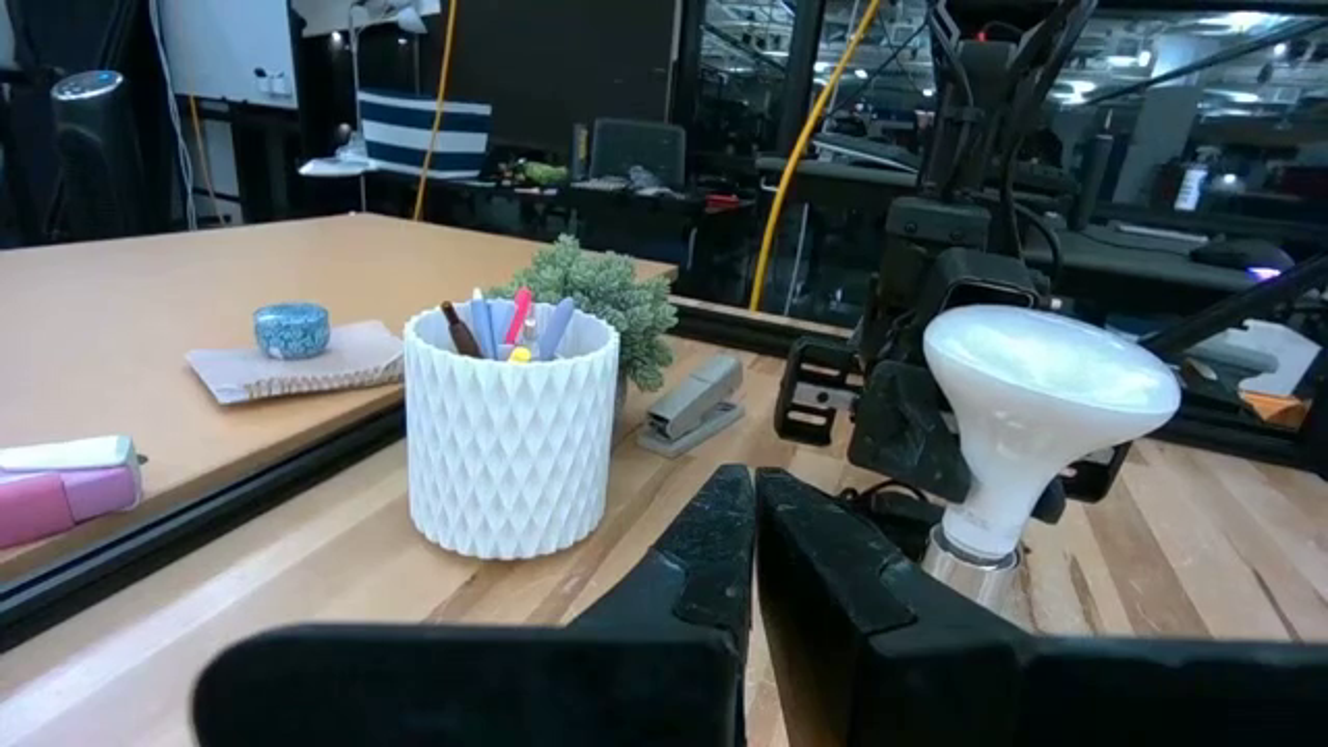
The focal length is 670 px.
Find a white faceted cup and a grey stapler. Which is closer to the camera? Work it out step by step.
White faceted cup: pixel (509, 422), depth ≈ 33.7 cm
Grey stapler: pixel (694, 411), depth ≈ 53.3 cm
Depths: 33.7 < 53.3
Closer to the camera: white faceted cup
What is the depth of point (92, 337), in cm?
63.3
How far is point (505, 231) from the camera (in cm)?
236.8
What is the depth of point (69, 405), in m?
0.504
